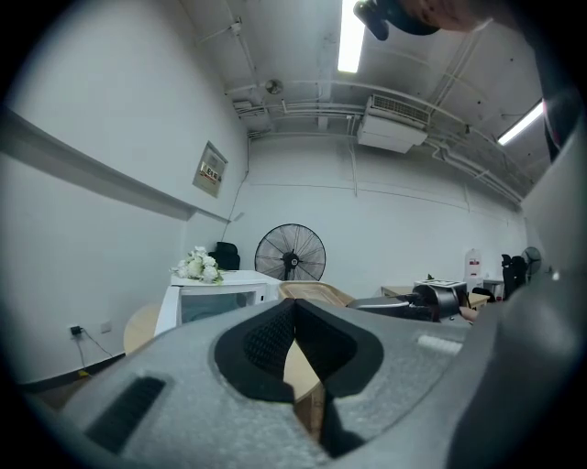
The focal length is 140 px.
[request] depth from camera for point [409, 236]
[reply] It's roughly 179.9 cm from the lens.
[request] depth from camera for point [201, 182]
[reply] It's roughly 128.5 cm from the lens.
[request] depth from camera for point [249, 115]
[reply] It's roughly 167.3 cm from the lens.
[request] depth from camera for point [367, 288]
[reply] It's roughly 175.6 cm from the lens.
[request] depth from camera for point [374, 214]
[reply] It's roughly 188.8 cm from the lens.
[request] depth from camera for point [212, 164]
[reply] It's roughly 140.5 cm from the lens.
